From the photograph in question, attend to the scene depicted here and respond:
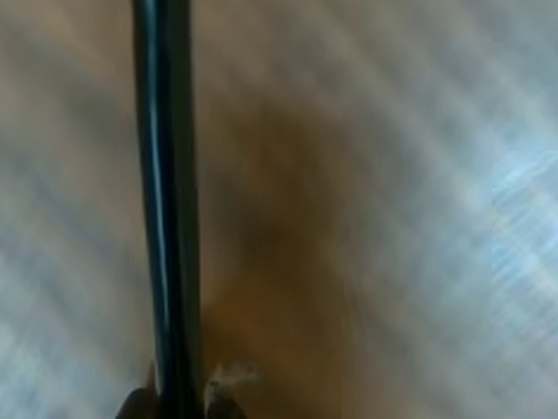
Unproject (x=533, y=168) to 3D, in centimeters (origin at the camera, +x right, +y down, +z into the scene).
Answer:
(2.9, -0.5, 9.2)

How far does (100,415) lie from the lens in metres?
0.100

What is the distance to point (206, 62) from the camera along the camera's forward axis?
8.7 cm

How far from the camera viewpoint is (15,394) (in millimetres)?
99

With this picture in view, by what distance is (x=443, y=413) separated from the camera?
0.333 ft

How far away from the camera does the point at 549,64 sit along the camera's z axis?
0.293ft

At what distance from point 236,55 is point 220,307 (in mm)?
31

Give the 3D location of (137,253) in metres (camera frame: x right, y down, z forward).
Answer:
(-0.018, 0.005, 0.094)

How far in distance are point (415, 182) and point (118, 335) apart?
41 mm

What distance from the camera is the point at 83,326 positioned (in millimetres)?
96

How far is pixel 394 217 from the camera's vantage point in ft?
0.307

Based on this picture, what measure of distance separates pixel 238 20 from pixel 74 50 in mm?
19

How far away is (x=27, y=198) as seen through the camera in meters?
0.091

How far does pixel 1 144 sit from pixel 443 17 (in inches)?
2.11

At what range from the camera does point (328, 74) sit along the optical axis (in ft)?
0.290

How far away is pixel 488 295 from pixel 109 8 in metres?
0.057

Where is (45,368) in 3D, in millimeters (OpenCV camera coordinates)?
(-30, 21, 98)
